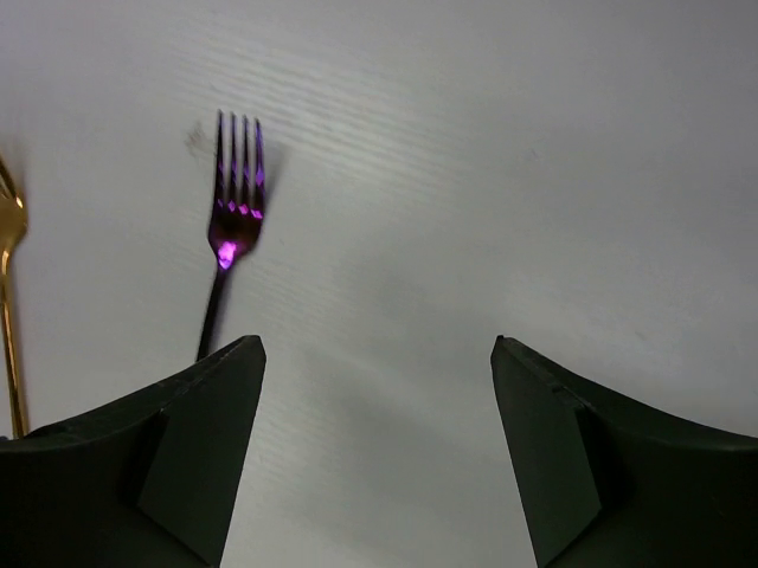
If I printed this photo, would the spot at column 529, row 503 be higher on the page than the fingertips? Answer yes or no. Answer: No.
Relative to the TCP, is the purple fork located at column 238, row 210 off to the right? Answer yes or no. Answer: No.
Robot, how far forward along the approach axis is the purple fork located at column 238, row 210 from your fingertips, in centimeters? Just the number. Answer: 7.2
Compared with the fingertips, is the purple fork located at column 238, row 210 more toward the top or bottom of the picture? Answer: Top.
